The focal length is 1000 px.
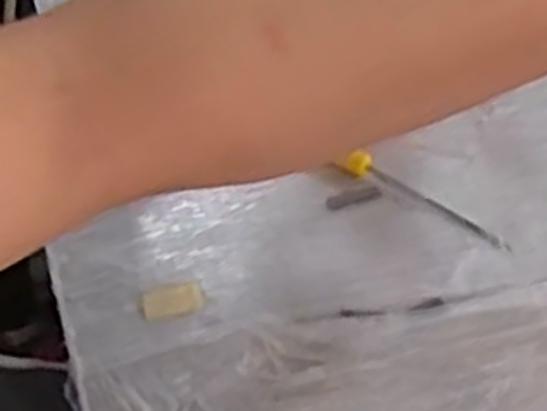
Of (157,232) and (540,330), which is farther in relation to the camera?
(157,232)

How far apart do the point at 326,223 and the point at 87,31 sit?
76.4 cm

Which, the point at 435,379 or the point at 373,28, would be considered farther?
the point at 435,379

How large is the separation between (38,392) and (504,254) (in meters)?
0.906

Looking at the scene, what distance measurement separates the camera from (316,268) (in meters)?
1.024

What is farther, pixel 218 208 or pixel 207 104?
pixel 218 208

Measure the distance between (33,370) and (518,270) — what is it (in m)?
0.921

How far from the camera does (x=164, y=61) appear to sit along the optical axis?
0.291 metres

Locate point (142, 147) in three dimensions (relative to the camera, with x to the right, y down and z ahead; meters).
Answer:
(-0.039, -0.017, 0.304)

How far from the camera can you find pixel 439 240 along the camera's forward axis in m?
1.027

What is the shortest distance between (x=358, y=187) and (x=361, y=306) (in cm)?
15.0

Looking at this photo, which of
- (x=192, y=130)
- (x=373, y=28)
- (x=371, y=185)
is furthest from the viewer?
(x=371, y=185)

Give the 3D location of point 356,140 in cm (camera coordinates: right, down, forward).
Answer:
(2.6, -2.0, 31.3)

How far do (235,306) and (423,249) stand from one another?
0.662 ft

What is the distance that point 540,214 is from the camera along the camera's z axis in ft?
3.412

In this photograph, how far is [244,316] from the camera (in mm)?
991

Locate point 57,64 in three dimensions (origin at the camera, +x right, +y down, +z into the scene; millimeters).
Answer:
(-62, -40, 294)

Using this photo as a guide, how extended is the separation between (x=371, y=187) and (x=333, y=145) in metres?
0.772

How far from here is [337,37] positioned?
279mm

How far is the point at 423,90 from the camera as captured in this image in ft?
0.961

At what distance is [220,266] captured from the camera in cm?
105.5

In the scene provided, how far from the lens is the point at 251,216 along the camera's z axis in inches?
42.75

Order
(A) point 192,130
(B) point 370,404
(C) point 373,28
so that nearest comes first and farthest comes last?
(C) point 373,28
(A) point 192,130
(B) point 370,404
